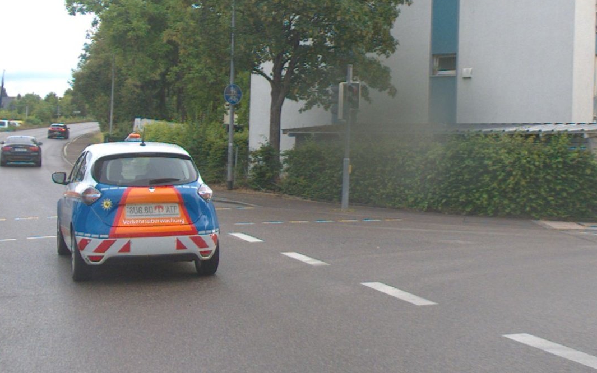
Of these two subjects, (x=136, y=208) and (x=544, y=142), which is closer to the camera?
(x=136, y=208)

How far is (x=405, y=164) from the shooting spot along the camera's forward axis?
23.7m

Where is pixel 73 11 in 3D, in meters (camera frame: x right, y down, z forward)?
(-13.96, -10.36, 55.99)

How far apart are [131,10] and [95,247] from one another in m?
45.4

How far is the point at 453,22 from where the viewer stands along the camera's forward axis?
30.1 m

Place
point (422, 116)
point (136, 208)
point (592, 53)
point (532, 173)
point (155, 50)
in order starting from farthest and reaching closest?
1. point (155, 50)
2. point (422, 116)
3. point (592, 53)
4. point (532, 173)
5. point (136, 208)

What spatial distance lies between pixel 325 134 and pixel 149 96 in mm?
36501

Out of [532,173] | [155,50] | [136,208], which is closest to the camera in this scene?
[136,208]

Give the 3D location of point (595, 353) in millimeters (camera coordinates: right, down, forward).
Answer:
(2270, 1219, 6933)

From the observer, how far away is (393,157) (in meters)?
23.7

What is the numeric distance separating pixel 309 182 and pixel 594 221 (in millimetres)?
7665

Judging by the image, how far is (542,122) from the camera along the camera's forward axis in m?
28.1

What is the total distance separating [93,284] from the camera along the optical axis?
977 centimetres

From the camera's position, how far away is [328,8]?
25.0m

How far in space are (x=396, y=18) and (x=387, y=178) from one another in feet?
17.2

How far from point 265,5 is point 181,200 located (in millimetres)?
14828

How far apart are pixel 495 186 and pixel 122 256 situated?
14674mm

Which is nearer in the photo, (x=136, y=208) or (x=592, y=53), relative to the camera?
(x=136, y=208)

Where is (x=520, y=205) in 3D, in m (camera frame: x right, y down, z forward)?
(5.58, 0.45, 22.71)

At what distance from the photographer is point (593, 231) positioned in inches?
784

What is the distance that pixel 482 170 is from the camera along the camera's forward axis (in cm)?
2287

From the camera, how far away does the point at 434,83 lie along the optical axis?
3047 cm
